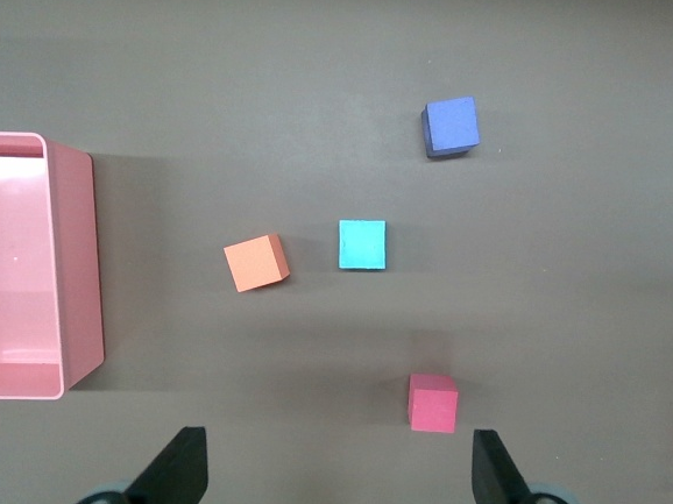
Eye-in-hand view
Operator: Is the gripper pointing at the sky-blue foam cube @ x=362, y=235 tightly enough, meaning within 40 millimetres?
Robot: No
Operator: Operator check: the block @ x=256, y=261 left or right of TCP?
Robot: Left
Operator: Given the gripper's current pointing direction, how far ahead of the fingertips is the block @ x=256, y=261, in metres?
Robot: 0.414 metres
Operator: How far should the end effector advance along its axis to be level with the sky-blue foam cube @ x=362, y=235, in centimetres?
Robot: 41.5 centimetres
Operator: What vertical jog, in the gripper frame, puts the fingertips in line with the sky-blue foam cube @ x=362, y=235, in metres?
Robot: Up 0.069 metres
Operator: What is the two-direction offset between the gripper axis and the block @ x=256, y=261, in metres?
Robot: Left 0.135 metres, up 0.036 metres
